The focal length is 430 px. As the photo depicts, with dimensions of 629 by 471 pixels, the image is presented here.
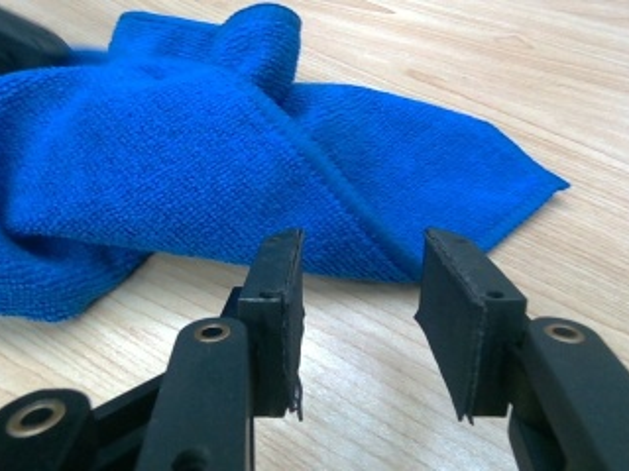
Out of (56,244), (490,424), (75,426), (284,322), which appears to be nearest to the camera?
(75,426)

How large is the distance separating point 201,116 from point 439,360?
9.8 cm

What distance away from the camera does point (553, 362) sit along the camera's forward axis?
0.060 meters

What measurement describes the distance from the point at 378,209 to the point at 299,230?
0.071 m

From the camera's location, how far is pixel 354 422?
0.410 feet

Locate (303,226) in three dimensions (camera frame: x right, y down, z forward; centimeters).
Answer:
(-0.3, -0.3, 13.2)

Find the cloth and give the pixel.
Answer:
[158,148]

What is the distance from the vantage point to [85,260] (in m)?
0.148

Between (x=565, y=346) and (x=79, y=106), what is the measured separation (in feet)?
0.487

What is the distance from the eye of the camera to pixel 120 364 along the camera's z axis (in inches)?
5.49

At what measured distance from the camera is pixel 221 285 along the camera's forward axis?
0.154 m

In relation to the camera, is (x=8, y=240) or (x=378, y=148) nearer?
(x=8, y=240)

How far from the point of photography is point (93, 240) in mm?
136

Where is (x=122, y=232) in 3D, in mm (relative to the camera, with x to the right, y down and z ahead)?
(-59, -1, 134)

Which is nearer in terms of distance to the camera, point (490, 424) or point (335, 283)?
point (490, 424)

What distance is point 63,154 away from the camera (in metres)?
0.137

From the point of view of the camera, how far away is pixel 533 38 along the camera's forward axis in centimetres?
23.9

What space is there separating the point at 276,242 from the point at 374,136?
0.097 metres
